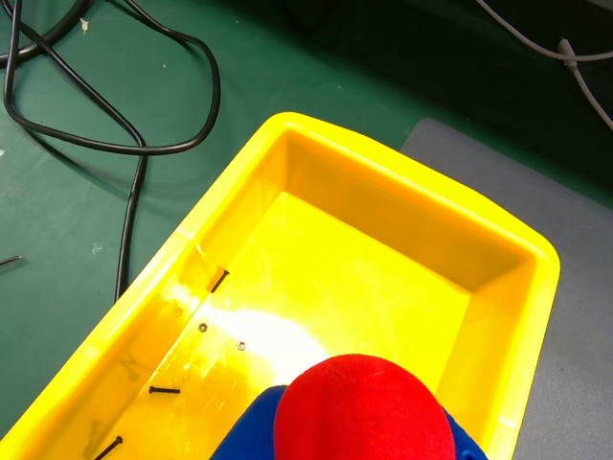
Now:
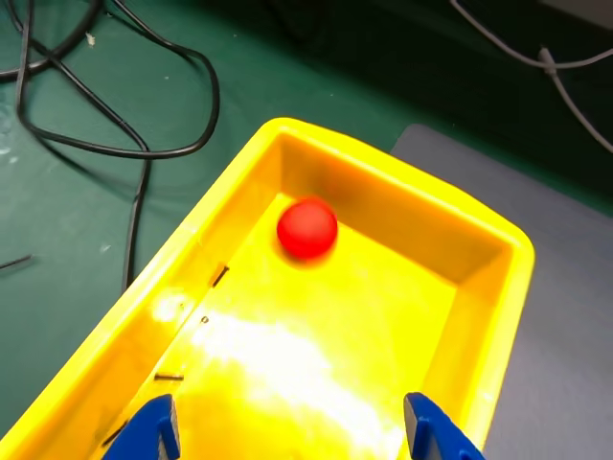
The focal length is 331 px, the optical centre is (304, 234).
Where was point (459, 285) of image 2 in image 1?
[473, 293]
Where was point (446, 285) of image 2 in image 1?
[459, 292]
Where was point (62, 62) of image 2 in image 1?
[53, 49]
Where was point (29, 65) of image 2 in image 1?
[17, 51]
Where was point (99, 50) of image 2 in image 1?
[92, 36]
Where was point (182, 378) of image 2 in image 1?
[178, 390]
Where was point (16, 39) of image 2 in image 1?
[6, 23]
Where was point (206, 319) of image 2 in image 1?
[204, 327]
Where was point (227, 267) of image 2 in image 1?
[227, 271]
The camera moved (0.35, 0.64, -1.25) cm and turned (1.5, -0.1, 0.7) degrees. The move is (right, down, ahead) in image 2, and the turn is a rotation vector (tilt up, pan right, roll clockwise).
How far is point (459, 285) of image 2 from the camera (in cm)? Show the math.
Match in image 1: (473, 293)
Lens distortion: small
Without the rotation = (473, 293) rotated by (-1.5, 0.1, -0.7) degrees = (475, 300)
Shift in x = 475 − 459 = 16 px
Pixels from centre = 475 − 304 = 171 px
Depth = (focal length × move right − pixels from centre × move ahead) / shift = (331 × 0.35 − 171 × (-1.25)) / 16 = (115.85 − (-213.75)) / 16 = 329.6 / 16 = 20.6 cm
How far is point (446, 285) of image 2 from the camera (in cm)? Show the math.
Match in image 1: (459, 292)
Lens distortion: small
Without the rotation = (459, 292) rotated by (-1.5, 0.1, -0.7) degrees = (461, 299)
Shift in x = 461 − 446 = 15 px
Pixels from centre = 461 − 304 = 157 px
Depth = (focal length × move right − pixels from centre × move ahead) / shift = (331 × 0.35 − 157 × (-1.25)) / 15 = (115.85 − (-196.25)) / 15 = 312.1 / 15 = 20.8 cm
